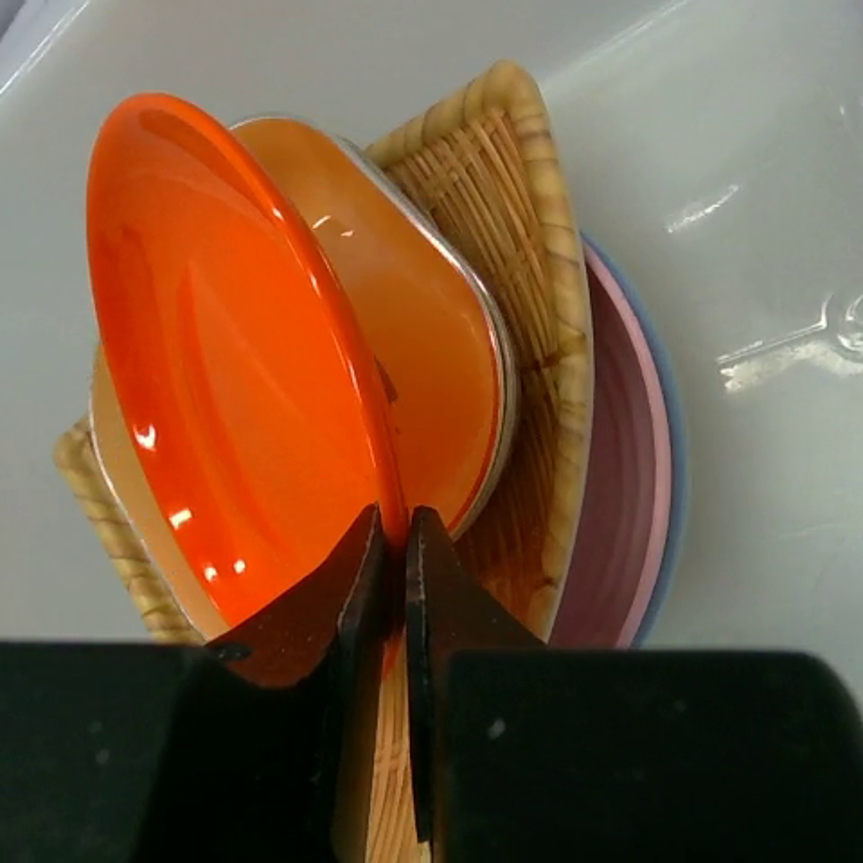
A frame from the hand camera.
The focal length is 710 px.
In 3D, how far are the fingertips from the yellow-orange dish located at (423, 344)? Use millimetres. Roughly 43 millimetres
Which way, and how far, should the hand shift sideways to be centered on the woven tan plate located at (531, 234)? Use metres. Right by 0.032 metres
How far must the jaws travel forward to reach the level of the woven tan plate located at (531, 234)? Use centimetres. Roughly 7.9 centimetres
